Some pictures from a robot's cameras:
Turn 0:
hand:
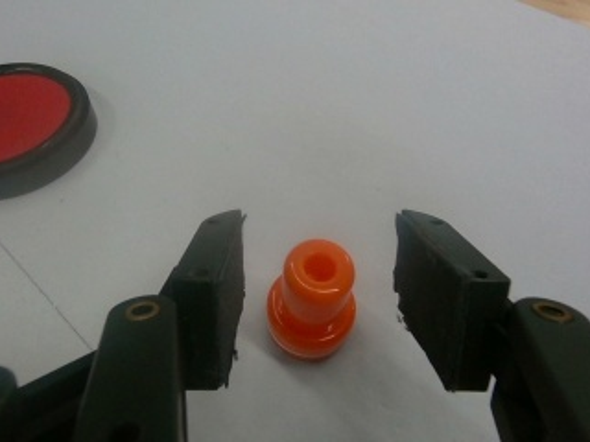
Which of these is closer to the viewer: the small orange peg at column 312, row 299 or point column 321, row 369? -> The small orange peg at column 312, row 299.
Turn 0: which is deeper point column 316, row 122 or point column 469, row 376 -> Point column 316, row 122.
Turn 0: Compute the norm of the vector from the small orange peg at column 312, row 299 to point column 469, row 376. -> 3.7 cm.
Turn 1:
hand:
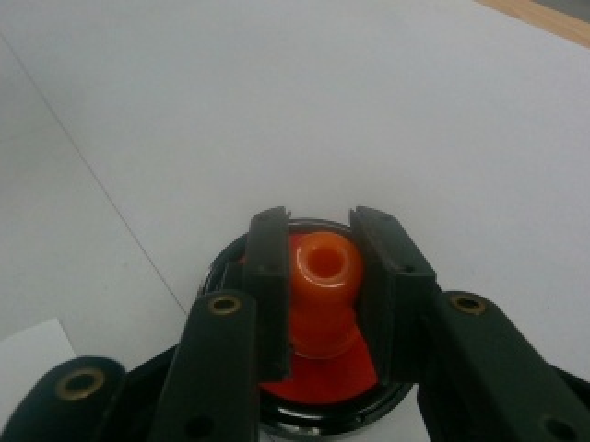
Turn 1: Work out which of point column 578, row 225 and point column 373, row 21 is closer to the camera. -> Point column 578, row 225.
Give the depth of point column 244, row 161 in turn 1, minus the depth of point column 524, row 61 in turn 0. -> -4.2 cm.
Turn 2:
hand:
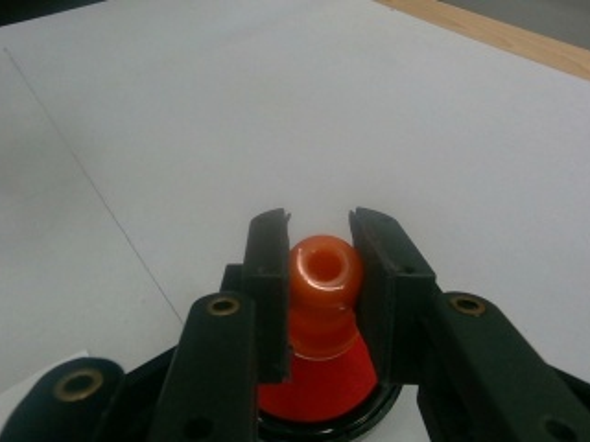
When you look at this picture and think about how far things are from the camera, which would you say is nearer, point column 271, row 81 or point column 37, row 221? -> Point column 37, row 221.
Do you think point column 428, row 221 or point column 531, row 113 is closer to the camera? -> Point column 428, row 221.
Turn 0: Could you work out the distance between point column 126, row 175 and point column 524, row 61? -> 21.0 cm.
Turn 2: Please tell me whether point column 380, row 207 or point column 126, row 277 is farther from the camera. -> Point column 380, row 207.
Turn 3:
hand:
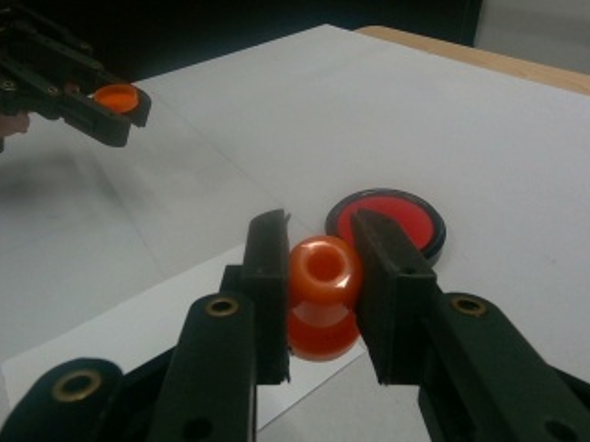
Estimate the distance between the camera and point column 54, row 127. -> 40.2 cm.
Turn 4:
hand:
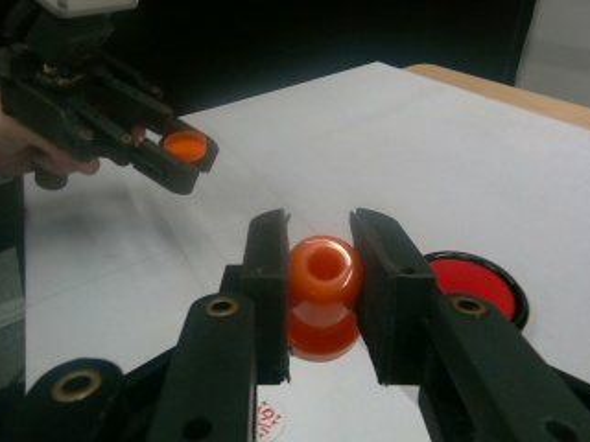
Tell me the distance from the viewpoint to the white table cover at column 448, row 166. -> 35.5 cm.
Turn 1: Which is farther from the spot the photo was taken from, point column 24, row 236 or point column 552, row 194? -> Point column 552, row 194.
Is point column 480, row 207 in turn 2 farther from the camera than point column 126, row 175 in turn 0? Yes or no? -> Yes.
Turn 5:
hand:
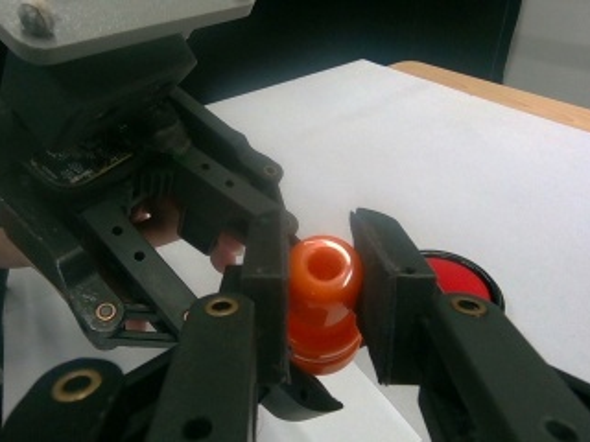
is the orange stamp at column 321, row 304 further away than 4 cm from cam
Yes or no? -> Yes.
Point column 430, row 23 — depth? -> 108.9 cm.
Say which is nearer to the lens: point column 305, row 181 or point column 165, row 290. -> Point column 165, row 290.
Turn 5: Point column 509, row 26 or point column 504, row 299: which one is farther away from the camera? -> Point column 509, row 26.
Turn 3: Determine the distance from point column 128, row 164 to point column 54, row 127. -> 13.1 cm.
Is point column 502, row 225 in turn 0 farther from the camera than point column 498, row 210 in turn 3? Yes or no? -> No.
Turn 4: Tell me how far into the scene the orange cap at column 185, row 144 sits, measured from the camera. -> 25.5 cm.
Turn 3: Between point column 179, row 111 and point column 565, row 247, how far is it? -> 35.1 cm.
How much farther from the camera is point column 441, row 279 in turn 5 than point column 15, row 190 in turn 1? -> 7.6 cm.
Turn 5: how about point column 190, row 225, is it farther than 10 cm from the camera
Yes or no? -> Yes.
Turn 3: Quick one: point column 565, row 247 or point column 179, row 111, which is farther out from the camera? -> Point column 179, row 111.
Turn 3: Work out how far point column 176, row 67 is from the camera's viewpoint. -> 57.7 cm.
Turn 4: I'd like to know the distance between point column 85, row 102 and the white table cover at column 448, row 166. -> 28.9 cm.
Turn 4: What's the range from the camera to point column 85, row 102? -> 24.3 cm.
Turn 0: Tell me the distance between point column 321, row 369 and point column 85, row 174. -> 11.7 cm.
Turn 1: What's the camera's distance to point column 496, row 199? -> 16.9 cm.
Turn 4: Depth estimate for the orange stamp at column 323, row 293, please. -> 8.1 cm.
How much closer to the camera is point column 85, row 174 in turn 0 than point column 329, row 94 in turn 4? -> 35.2 cm.
